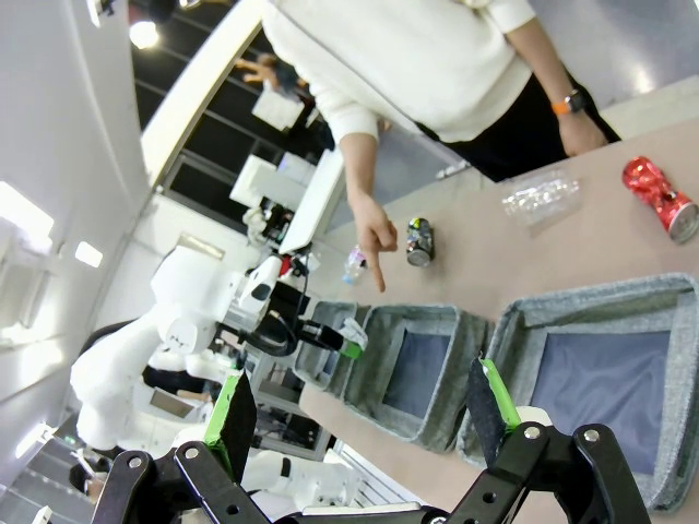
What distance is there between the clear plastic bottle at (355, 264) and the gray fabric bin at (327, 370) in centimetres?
31.4 cm
